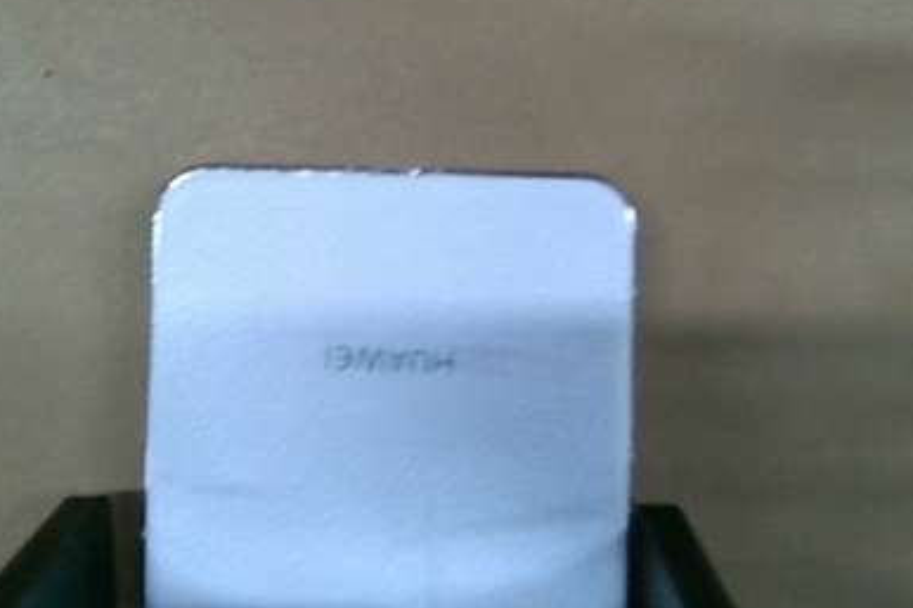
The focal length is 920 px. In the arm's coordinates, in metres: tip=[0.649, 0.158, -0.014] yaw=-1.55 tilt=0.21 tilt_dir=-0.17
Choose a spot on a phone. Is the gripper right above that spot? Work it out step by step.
Phone: at (386, 453)
Going straight down, the gripper lands at: (383, 528)
Offset right in the image ≈ 0.001 m
Offset up in the image ≈ 0.018 m
Image right, in the arm's axes = (cos(yaw), sin(yaw)) = (cos(-1.55), sin(-1.55)) = (0.021, -1.000)
Image up, in the arm's axes = (-sin(yaw), cos(yaw)) = (1.000, 0.021)
Move = offset right × image right + offset up × image up = 0.001 × (0.021, -1.000) + 0.018 × (1.000, 0.021) = (0.018, -0.001) m
Target = tip + move = (0.649, 0.158) + (0.018, -0.001) = (0.667, 0.157) m
Distance to move = √(0.018² + (-0.001)²) = 0.018 m
Lined up (within 0.02 m)? 0.018 < 0.02, so yes
